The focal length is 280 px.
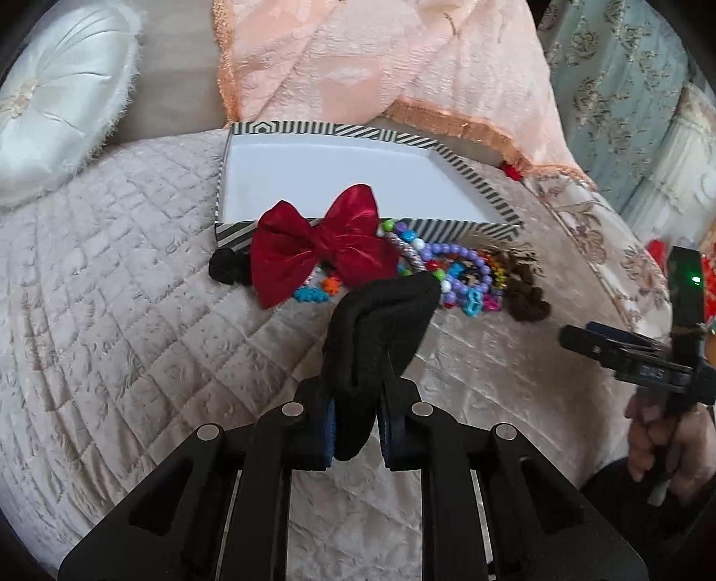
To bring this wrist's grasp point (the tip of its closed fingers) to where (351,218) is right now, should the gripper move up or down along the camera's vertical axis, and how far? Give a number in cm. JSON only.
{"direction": "up", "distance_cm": 8.6}

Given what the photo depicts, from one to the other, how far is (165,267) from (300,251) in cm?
11.3

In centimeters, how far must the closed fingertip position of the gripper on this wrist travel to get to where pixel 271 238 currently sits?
9.0

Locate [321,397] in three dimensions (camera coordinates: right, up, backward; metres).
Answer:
(-0.011, -0.033, -0.082)

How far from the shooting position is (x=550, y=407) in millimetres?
167

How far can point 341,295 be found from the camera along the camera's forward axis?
0.20 metres

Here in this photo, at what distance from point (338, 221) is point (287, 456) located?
5.93 inches

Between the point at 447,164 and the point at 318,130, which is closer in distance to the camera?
the point at 318,130

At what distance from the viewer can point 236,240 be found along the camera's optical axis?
0.591 feet

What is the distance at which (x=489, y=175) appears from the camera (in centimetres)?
46.3

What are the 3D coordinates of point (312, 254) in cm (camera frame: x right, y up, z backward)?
(-2.7, 2.4, -17.3)

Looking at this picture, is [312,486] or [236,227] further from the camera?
[236,227]

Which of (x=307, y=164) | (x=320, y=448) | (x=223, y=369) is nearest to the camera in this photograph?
(x=320, y=448)

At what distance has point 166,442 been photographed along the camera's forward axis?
103 mm

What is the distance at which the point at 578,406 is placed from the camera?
0.17 meters

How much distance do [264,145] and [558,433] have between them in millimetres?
454

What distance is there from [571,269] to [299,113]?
1.649 feet

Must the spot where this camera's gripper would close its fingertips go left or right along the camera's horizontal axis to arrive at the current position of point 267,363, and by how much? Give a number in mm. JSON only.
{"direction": "left", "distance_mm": 50}

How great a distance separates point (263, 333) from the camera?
163 millimetres

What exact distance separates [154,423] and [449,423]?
5.66 inches

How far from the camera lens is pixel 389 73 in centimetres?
34.7

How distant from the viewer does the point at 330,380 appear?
0.287ft

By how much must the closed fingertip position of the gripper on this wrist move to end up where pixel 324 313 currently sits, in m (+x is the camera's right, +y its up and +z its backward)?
(-0.020, 0.021, -0.054)

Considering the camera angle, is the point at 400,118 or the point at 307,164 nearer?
the point at 307,164

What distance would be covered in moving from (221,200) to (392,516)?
0.818 ft

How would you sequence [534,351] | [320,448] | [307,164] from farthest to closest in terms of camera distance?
[307,164], [534,351], [320,448]

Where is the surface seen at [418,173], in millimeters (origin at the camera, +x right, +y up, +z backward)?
(92, 171, -363)
